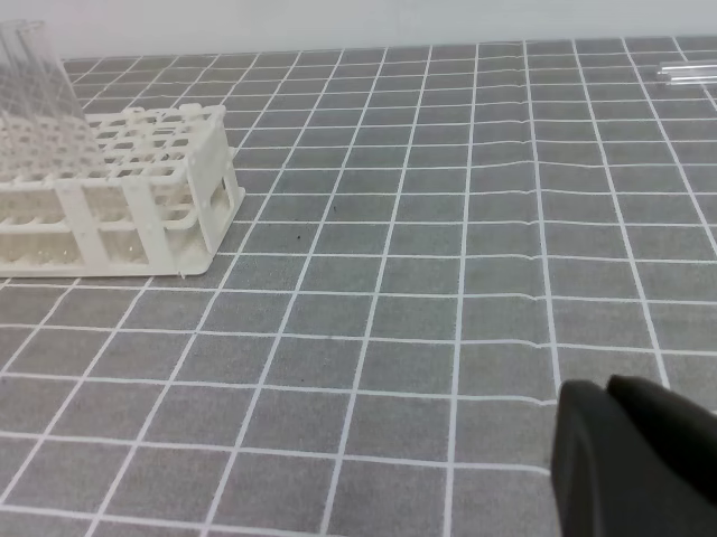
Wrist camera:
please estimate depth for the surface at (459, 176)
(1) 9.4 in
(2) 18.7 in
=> 2
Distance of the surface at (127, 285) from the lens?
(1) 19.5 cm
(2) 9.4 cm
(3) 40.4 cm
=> 3
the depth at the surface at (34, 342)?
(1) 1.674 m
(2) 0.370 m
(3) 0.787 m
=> 2
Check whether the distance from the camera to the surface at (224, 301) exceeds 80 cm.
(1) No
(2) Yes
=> 1
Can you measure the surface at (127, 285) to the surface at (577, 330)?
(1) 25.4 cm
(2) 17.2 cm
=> 1
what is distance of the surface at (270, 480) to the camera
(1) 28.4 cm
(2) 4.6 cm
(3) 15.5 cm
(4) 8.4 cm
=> 1
